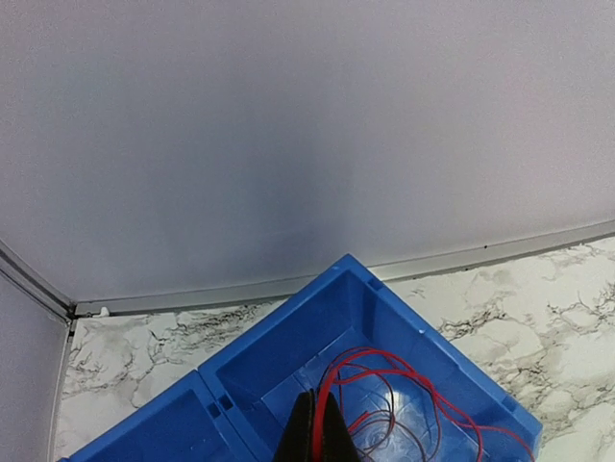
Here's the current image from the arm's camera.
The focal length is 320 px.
* **point (279, 205) / the blue bin seen at (348, 264) distance (millimetres):** 87
